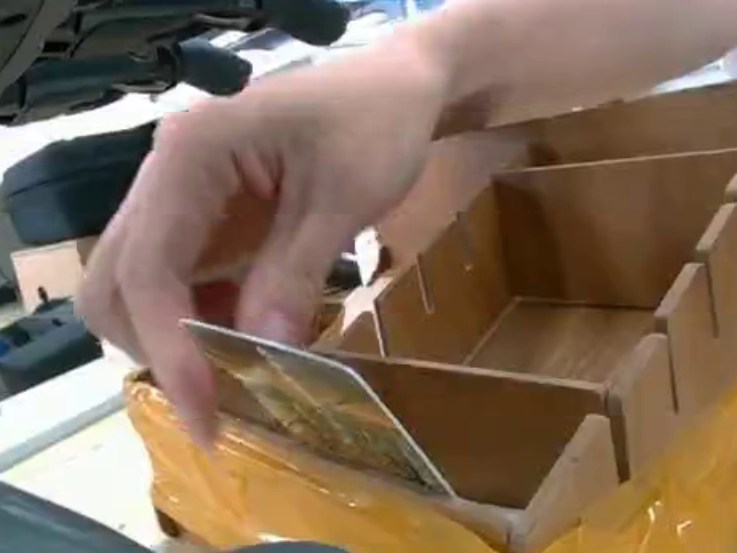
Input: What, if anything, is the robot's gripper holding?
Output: The gripper doesn't appear to be holding anything.
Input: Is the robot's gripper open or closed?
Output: The gripper looks open, with its dark fingers apart at the top and bottom of the view.
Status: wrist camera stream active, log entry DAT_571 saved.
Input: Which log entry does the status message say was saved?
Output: DAT_571
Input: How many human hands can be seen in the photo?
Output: One hand
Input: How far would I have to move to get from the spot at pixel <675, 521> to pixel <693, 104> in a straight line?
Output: 0.122 metres
